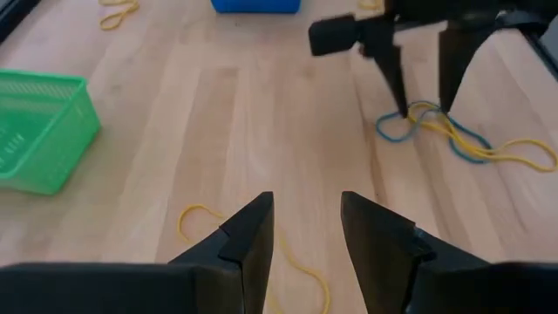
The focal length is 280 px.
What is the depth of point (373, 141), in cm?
28.6
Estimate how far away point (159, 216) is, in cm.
24.9
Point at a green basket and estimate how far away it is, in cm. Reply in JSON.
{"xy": [37, 91], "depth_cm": 28.6}
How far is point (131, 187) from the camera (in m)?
0.266
